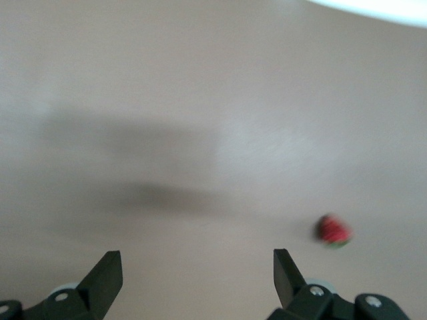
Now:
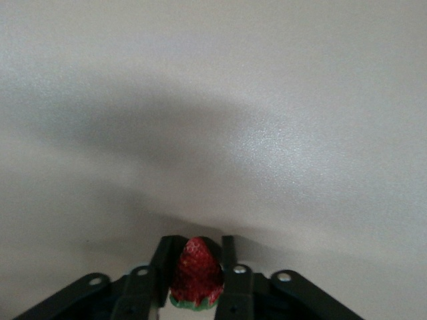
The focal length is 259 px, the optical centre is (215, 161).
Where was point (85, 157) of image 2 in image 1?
[267, 186]
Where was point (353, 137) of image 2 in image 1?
[392, 159]
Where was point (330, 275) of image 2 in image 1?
[389, 228]
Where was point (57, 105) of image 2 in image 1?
[253, 163]
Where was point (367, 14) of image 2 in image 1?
[391, 102]
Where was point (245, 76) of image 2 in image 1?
[338, 138]
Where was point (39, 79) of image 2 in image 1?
[244, 152]
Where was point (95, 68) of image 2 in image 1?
[269, 144]
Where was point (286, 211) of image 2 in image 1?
[364, 199]
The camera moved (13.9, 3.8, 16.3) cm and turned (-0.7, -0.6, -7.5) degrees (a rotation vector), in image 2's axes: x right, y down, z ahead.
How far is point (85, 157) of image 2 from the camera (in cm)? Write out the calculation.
Match in image 1: (267, 186)
Lens distortion: small
With the camera's turn undone = (267, 186) rotated by (0.7, 0.6, 7.5) degrees = (266, 190)
Shift in x = 266 - 85 = 181 px
Pixels from centre = 266 - 215 = 51 px
Depth = (focal length * move right - pixels from centre * move ahead) / shift = (259 * 13.9 - 51 * 16.3) / 181 = (3600.1 - 831.3) / 181 = 2768.8 / 181 = 15.3 cm
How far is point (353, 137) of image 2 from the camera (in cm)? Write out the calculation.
Match in image 1: (392, 159)
Lens distortion: small
With the camera's turn undone = (392, 159) rotated by (0.7, 0.6, 7.5) degrees = (395, 179)
Shift in x = 395 - 353 = 42 px
Pixels from centre = 395 - 215 = 180 px
Depth = (focal length * move right - pixels from centre * move ahead) / shift = (259 * 13.9 - 180 * 16.3) / 42 = (3600.1 - 2934) / 42 = 666.1 / 42 = 15.9 cm
